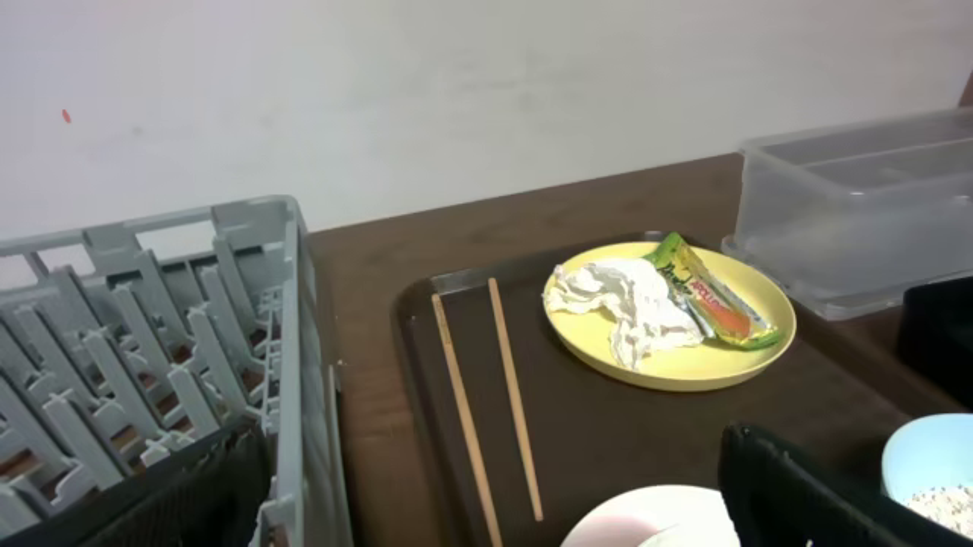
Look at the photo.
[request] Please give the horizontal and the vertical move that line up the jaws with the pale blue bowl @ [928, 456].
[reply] right: 21.1 centimetres and down: 11.0 centimetres
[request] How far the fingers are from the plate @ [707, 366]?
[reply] 29.0 centimetres
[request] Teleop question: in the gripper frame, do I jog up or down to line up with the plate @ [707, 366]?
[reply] down
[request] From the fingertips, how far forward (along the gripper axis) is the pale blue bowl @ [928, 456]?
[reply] 10.2 centimetres
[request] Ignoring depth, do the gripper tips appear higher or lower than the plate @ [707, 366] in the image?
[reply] lower
